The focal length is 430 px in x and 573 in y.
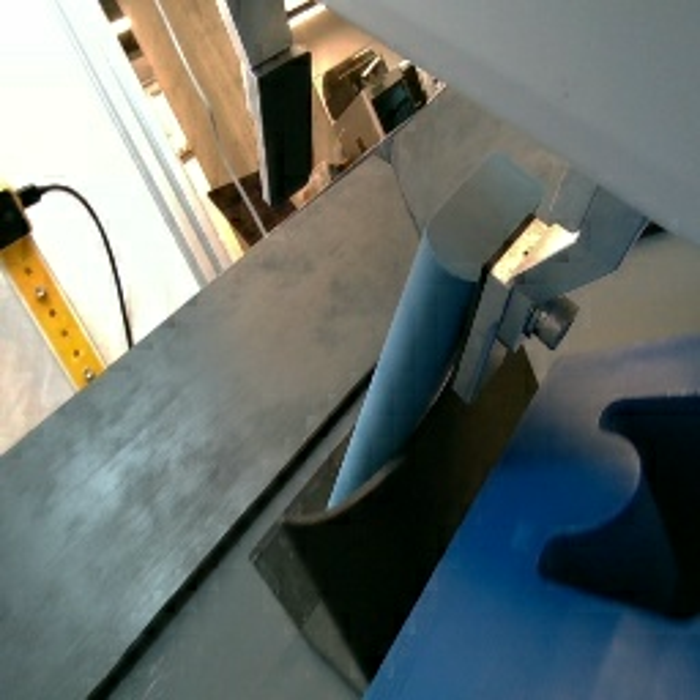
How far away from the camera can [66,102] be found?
1.669ft

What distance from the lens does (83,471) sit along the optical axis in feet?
1.211

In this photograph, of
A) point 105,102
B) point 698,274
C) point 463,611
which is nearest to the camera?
point 463,611

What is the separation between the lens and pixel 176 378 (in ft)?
1.366

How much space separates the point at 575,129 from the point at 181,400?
1.289 feet

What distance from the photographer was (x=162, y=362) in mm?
428

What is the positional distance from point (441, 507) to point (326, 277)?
0.346 m

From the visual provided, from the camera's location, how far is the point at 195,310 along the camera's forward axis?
462 mm

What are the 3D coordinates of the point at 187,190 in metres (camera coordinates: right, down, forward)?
(-0.194, -0.153, 0.534)

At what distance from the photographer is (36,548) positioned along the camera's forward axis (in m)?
0.336

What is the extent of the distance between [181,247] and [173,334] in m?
0.141

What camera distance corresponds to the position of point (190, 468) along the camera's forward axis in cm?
36.7

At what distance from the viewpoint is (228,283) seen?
0.482 m

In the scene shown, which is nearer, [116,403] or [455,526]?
[455,526]

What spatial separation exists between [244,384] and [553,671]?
0.358 meters

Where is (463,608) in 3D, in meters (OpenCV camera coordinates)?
(0.029, 0.046, 0.102)

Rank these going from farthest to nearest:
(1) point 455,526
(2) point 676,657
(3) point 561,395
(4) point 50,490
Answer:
(4) point 50,490 → (1) point 455,526 → (3) point 561,395 → (2) point 676,657

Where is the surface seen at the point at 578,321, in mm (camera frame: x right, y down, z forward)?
(149, -15, 268)

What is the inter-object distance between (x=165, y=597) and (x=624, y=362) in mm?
315

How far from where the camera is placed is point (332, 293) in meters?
0.471

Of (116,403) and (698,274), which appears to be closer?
(698,274)

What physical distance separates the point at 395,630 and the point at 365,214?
443 millimetres

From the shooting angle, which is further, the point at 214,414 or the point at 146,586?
the point at 214,414
